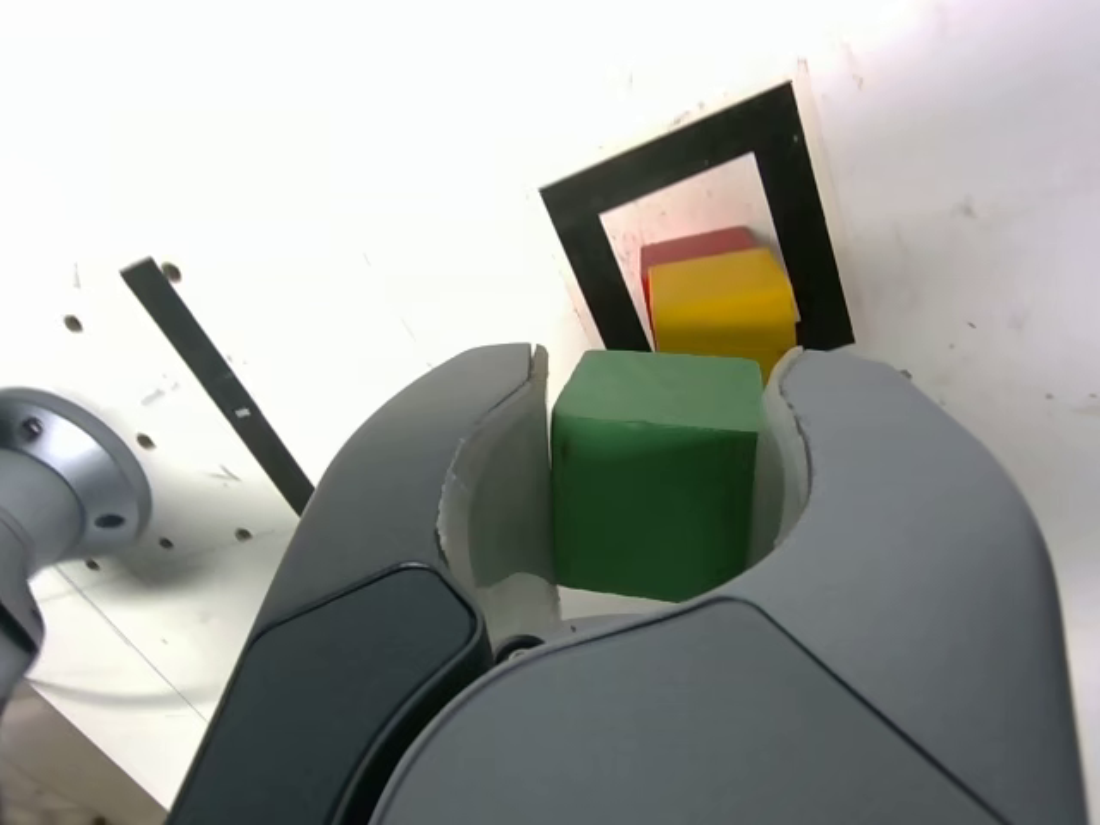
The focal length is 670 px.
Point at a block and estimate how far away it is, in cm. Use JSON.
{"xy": [719, 305], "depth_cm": 19.2}
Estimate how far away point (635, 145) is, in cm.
25.0
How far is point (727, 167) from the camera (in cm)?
25.0
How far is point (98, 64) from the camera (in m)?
0.26
